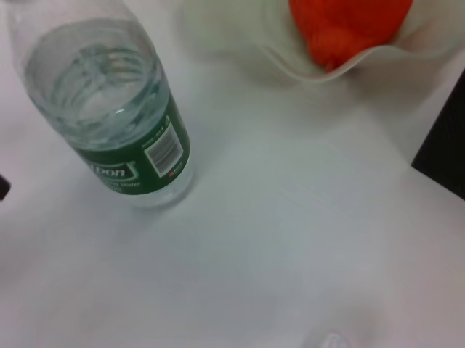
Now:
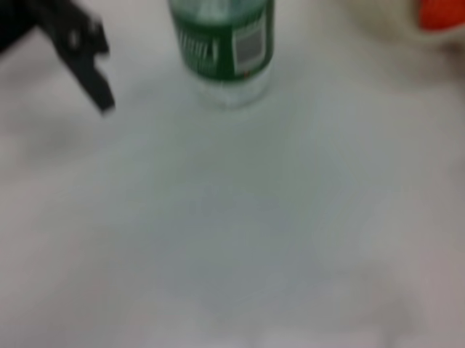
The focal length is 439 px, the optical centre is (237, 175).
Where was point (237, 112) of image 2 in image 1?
[177, 210]
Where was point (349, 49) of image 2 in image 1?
[258, 107]
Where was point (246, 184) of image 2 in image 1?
[214, 282]
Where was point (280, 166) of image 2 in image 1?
[239, 250]
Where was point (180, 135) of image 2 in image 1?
[129, 257]
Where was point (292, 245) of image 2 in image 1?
[282, 328]
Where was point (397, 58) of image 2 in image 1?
[304, 100]
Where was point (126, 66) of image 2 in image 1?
[46, 205]
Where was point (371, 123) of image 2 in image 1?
[306, 172]
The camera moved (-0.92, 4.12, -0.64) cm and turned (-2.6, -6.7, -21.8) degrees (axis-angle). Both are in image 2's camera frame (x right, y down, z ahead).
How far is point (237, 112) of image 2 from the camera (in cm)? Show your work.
In image 1: (177, 210)
Lens distortion: small
Without the rotation = (177, 210) rotated by (2.6, 6.7, 21.8) degrees = (223, 175)
Shift in y = 175 − 112 = 63 px
Pixels from centre = 175 − 175 = 0 px
Depth = (focal length × move down − pixels from centre × move ahead) / shift = (439 × 4.12 − 0 × (-0.64)) / 63 = (1808.68 − 0) / 63 = 1808.68 / 63 = 28.7 cm
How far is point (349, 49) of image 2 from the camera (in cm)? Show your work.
In image 1: (258, 107)
Lens distortion: small
Without the rotation = (258, 107) rotated by (2.6, 6.7, 21.8) degrees = (337, 108)
Shift in y = 108 − 49 = 59 px
Pixels from centre = 108 − 175 = -67 px
Depth = (focal length × move down − pixels from centre × move ahead) / shift = (439 × 4.12 − (-67) × (-0.64)) / 59 = (1808.68 − 42.88) / 59 = 1765.8 / 59 = 29.9 cm
